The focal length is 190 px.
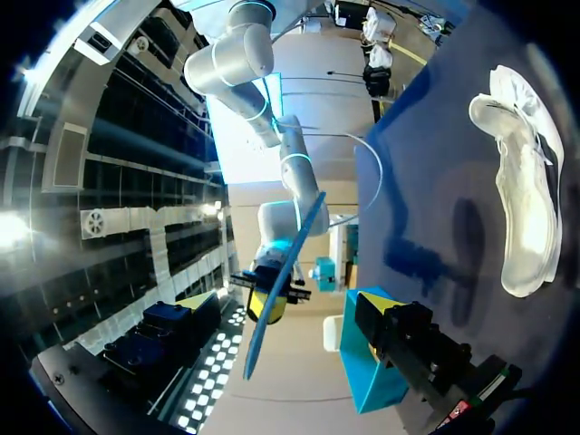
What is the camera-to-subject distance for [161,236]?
4.06 metres

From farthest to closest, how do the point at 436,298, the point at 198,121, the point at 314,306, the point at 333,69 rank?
1. the point at 198,121
2. the point at 314,306
3. the point at 333,69
4. the point at 436,298

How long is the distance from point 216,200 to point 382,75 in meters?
6.16

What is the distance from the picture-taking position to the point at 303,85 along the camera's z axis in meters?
1.90

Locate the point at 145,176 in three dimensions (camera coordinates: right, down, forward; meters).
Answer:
(-3.444, -1.103, 3.584)

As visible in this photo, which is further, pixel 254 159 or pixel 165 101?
pixel 165 101

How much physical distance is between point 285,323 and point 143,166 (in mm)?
4555

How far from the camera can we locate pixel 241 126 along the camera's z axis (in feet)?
4.87

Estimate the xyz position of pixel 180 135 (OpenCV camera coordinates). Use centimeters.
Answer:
(-315.3, -253.6, 456.4)

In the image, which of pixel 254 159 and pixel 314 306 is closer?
pixel 254 159

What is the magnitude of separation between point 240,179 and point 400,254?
1.67m

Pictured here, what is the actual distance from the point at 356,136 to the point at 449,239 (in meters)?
2.03

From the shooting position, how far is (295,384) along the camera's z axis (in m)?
1.55

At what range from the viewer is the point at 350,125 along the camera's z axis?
1.96m

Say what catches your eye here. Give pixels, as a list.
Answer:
- shoe [520, 181]
- insole [524, 199]

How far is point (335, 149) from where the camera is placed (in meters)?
2.03

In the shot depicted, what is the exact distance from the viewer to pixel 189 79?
0.903 ft

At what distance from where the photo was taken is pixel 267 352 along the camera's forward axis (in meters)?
2.10
